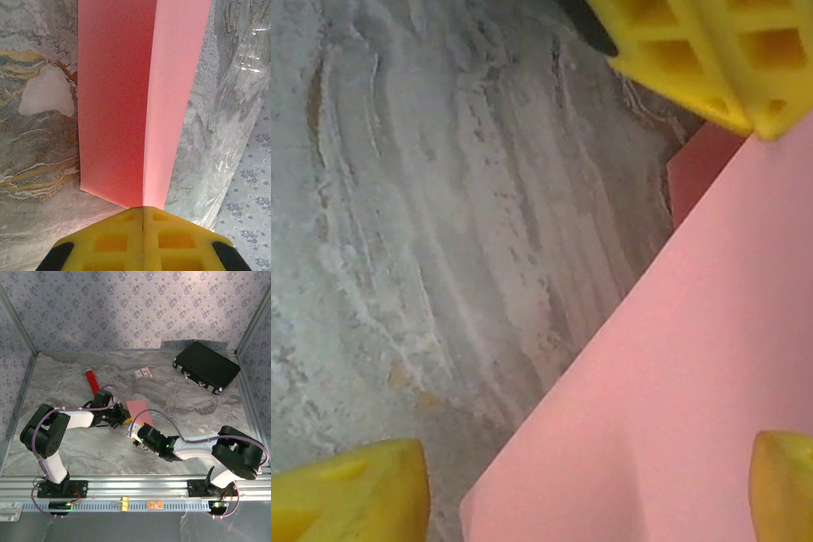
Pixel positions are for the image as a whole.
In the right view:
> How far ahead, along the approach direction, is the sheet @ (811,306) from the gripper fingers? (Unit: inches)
roughly 1.7 inches
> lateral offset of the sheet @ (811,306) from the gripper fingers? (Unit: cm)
right 4.6 centimetres
